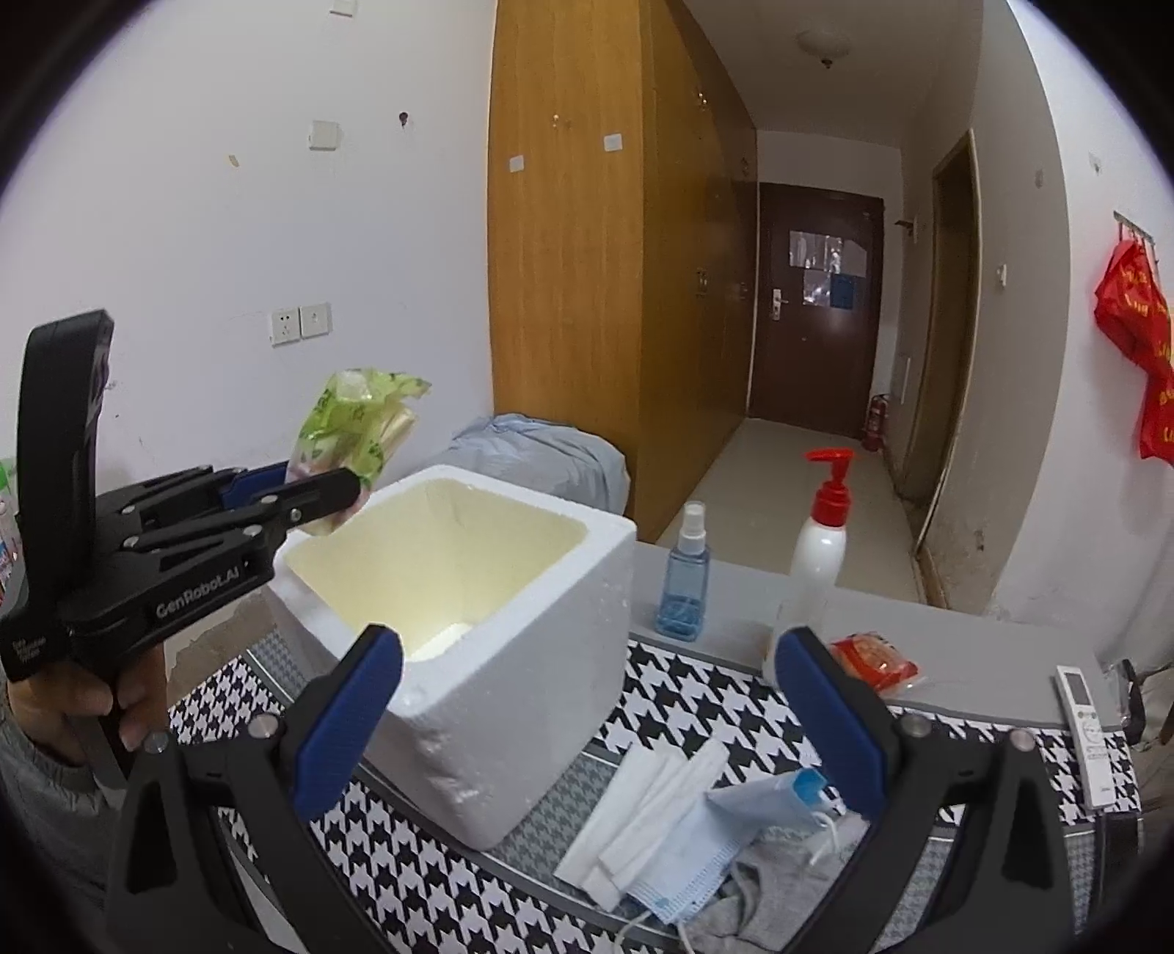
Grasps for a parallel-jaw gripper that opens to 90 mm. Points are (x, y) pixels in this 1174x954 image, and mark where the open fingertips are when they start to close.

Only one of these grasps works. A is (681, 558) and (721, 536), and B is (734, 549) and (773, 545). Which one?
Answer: A

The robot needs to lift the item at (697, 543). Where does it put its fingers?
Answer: [[663, 539], [719, 547]]

